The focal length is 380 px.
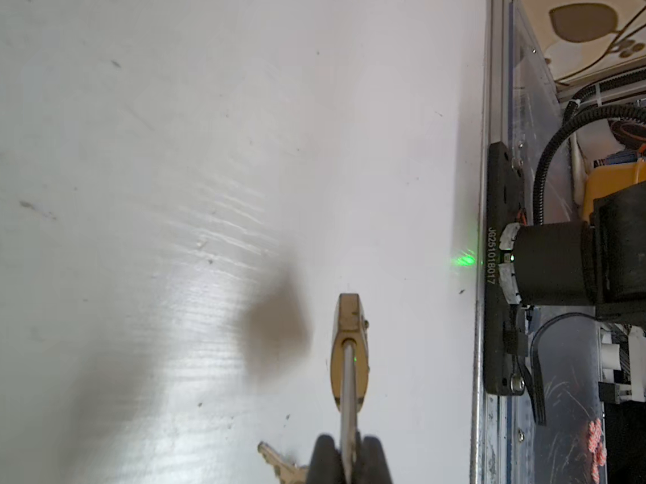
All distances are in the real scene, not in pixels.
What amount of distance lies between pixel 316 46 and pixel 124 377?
0.462 feet

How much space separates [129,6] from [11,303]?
8.1 centimetres

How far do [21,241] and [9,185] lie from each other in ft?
0.040

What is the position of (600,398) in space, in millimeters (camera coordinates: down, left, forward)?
(245, -465, 601)

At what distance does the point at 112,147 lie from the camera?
10.8 centimetres

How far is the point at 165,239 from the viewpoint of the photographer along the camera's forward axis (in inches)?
4.62

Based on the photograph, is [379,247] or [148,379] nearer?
[148,379]

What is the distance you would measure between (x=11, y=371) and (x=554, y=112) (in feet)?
2.008

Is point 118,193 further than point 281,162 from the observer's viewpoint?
No

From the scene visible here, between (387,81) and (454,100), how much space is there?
0.305 ft

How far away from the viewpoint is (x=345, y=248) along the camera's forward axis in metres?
0.175

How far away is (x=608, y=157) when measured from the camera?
57.4 cm

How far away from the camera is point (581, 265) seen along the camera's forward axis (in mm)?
241

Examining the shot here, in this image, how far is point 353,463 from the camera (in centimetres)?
8.7

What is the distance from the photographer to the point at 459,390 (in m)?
0.249

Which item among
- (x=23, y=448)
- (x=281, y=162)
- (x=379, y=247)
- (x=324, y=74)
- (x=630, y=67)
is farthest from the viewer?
(x=630, y=67)

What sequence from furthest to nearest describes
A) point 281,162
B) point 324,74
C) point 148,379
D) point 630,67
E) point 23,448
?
point 630,67
point 324,74
point 281,162
point 148,379
point 23,448

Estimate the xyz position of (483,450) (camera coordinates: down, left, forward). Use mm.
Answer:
(143, -119, 270)

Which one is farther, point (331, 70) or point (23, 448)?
point (331, 70)

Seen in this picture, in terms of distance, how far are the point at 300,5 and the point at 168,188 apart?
0.100 m

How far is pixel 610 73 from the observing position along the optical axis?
517 mm

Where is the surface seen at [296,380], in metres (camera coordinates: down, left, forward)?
(0.051, 0.010, 0.151)

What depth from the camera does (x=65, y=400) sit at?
0.098m
